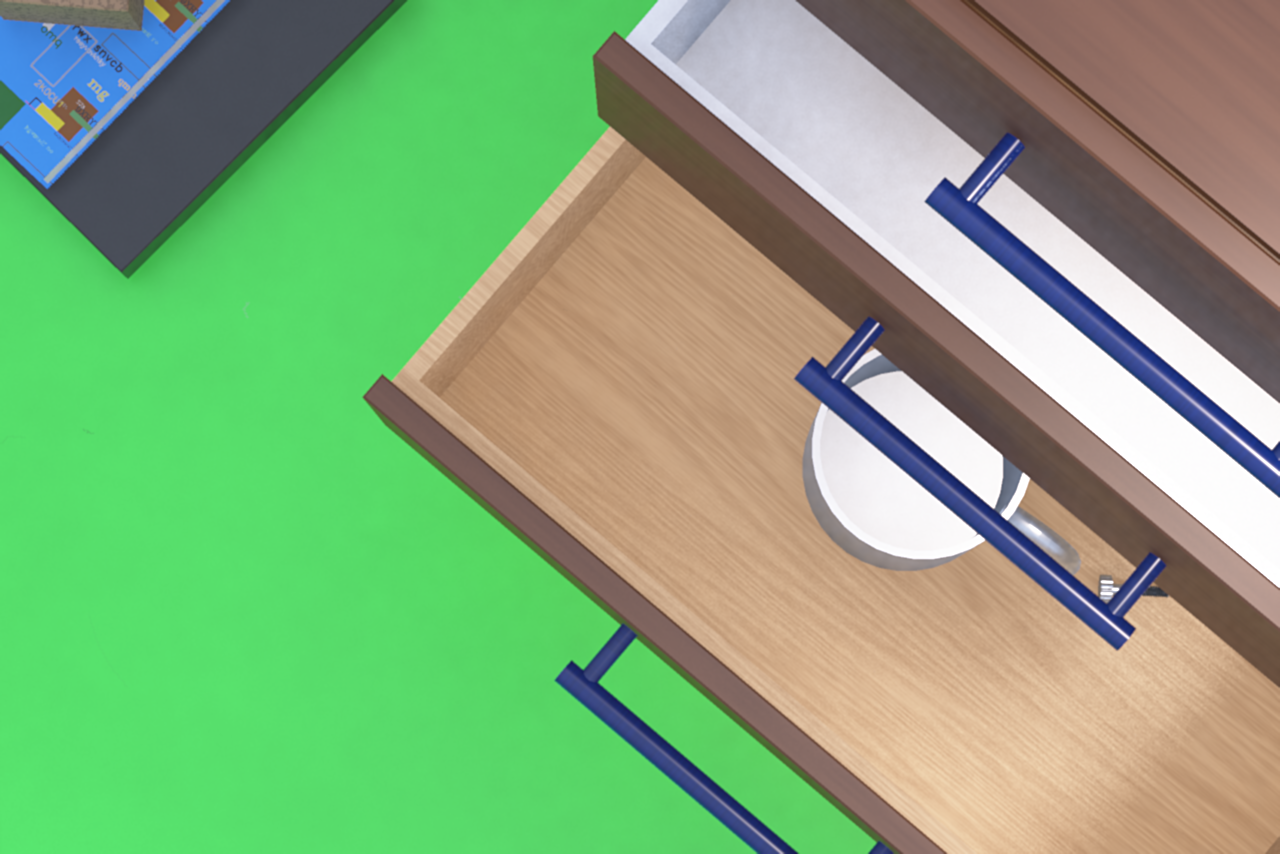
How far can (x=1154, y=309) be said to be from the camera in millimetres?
1445

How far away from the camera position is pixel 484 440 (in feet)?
4.850

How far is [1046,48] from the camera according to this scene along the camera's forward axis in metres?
1.177

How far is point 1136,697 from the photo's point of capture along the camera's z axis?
1.570 metres

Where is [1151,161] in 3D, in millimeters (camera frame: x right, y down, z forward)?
(161, -84, 1184)

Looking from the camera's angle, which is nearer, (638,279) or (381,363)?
(638,279)

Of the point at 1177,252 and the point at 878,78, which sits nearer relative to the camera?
the point at 1177,252

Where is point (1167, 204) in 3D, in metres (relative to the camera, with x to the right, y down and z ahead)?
(0.166, -0.070, 1.182)

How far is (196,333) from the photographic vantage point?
173.4cm

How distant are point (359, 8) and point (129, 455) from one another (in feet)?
0.757

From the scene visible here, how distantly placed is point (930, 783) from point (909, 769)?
0.034ft

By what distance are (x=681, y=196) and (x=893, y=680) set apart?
0.729 ft

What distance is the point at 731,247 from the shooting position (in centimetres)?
158.7

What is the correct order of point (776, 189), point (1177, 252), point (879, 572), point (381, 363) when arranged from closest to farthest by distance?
point (1177, 252) < point (776, 189) < point (879, 572) < point (381, 363)

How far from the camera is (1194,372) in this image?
1443 mm

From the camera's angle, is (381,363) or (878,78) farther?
(381,363)

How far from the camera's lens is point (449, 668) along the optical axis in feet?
5.644

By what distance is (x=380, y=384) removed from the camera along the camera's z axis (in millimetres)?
1456

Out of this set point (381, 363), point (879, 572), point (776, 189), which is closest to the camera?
point (776, 189)

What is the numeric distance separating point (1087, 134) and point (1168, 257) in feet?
0.221

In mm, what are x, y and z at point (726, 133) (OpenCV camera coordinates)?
(30, -103, 1324)

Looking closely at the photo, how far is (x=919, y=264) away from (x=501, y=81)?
1.171 feet

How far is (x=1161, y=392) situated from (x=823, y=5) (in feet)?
0.588
